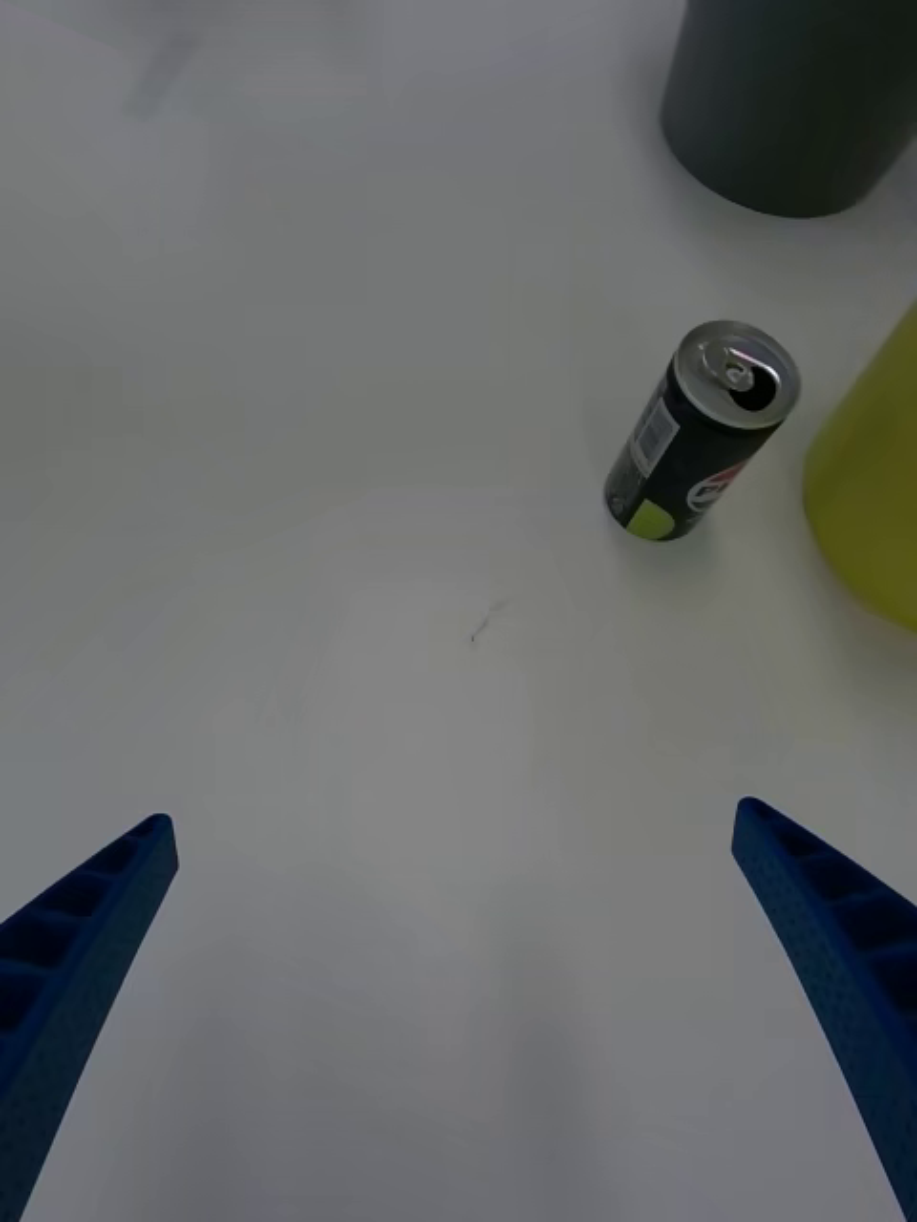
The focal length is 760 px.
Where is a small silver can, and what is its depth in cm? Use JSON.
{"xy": [696, 438], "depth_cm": 30.2}
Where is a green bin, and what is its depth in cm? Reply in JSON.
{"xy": [872, 480], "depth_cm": 34.2}
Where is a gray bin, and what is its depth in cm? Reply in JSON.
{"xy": [795, 98], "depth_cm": 41.2}
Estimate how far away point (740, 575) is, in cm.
38.2
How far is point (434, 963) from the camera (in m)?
0.296
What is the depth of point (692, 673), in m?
0.359
